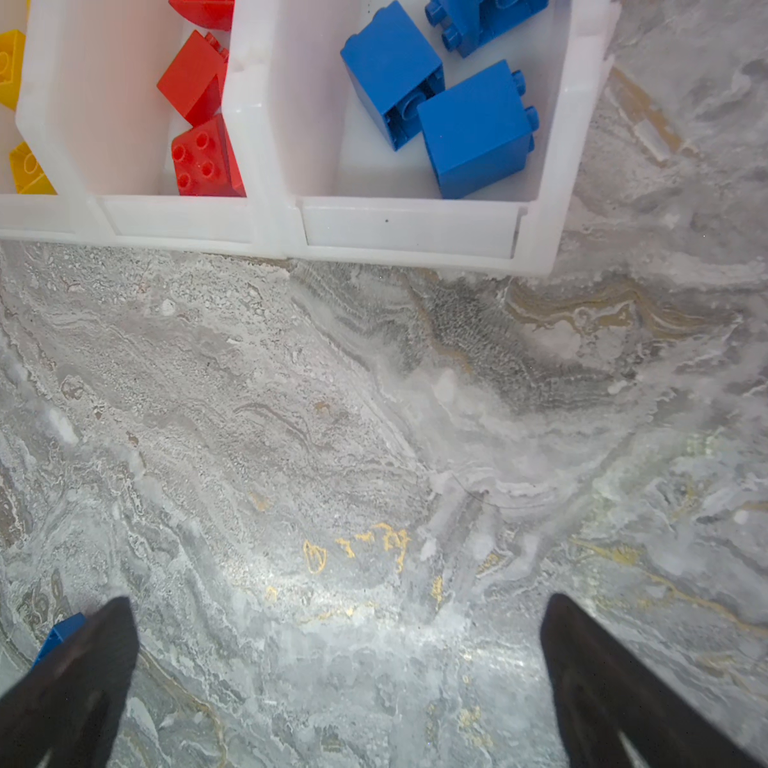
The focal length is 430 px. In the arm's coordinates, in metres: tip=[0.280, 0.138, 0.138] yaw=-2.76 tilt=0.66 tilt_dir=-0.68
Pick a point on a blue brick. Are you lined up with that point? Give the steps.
Blue brick: at (393, 62)
Spot straight below the gripper: (421, 508)
Error right in the picture ≈ -0.001 m
Error up in the picture ≈ 0.187 m
Picture right, in the arm's axes = (cos(yaw), sin(yaw)) = (cos(-2.76), sin(-2.76)) = (-0.928, -0.372)
Picture up, in the arm's axes = (-sin(yaw), cos(yaw)) = (0.372, -0.928)
Move = error right × picture right + error up × picture up = -0.001 × (-0.928, -0.372) + 0.187 × (0.372, -0.928) = (0.070, -0.173) m
Target = tip + move = (0.280, 0.138) + (0.070, -0.173) = (0.350, -0.035) m
Length of the move = √(0.070² + (-0.173)²) = 0.187 m
Lined up (within 0.02 m)? 0.187 ≥ 0.02, so no
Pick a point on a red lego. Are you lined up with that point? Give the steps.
Red lego: at (192, 81)
Spot straight below the gripper: (421, 508)
Error right in the picture ≈ -0.122 m
Error up in the picture ≈ 0.223 m
Picture right, in the arm's axes = (cos(yaw), sin(yaw)) = (cos(-2.76), sin(-2.76)) = (-0.928, -0.372)
Picture up, in the arm's axes = (-sin(yaw), cos(yaw)) = (0.372, -0.928)
Move = error right × picture right + error up × picture up = -0.122 × (-0.928, -0.372) + 0.223 × (0.372, -0.928) = (0.196, -0.162) m
Target = tip + move = (0.280, 0.138) + (0.196, -0.162) = (0.476, -0.024) m
Length of the move = √(0.196² + (-0.162)²) = 0.254 m
Lined up (within 0.02 m)? 0.254 ≥ 0.02, so no
